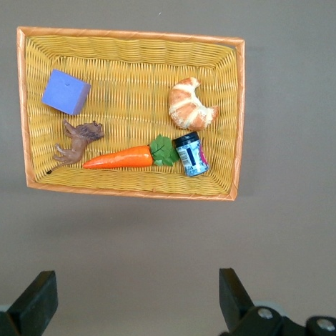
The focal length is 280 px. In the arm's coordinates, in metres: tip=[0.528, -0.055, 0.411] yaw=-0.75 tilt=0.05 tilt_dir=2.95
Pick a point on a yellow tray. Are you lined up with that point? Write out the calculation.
Yellow tray: at (133, 184)
Spot straight below the gripper: (159, 174)
Gap right in the picture ≈ -0.049 m
Gap up in the picture ≈ -0.015 m
Picture right, in the arm's axes = (cos(yaw), sin(yaw)) = (cos(-0.75), sin(-0.75)) = (0.732, -0.682)
Picture up, in the arm's axes = (-sin(yaw), cos(yaw)) = (0.682, 0.732)
Move = gap right × picture right + gap up × picture up = -0.049 × (0.732, -0.682) + (-0.015) × (0.682, 0.732) = (-0.046, 0.022) m
Goal = tip + move = (0.528, -0.055) + (-0.046, 0.022) = (0.482, -0.033) m
Length of the move = √((-0.046)² + 0.022²) = 0.051 m
Lined up (within 0.02 m)? 0.051 ≥ 0.02, so no
